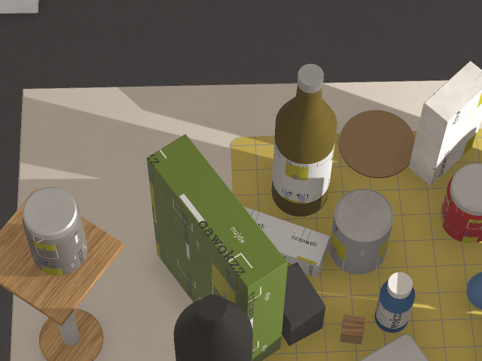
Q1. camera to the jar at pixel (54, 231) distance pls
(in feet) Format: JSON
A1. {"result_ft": 5.0}

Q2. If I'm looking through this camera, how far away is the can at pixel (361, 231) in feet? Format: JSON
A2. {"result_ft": 6.0}

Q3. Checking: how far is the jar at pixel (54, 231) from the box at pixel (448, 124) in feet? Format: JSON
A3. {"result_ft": 1.8}

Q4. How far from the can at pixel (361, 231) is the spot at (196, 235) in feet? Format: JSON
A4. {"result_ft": 0.8}

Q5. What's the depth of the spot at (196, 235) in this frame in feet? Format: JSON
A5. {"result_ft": 5.5}

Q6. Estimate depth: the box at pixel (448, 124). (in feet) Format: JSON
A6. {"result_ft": 6.0}

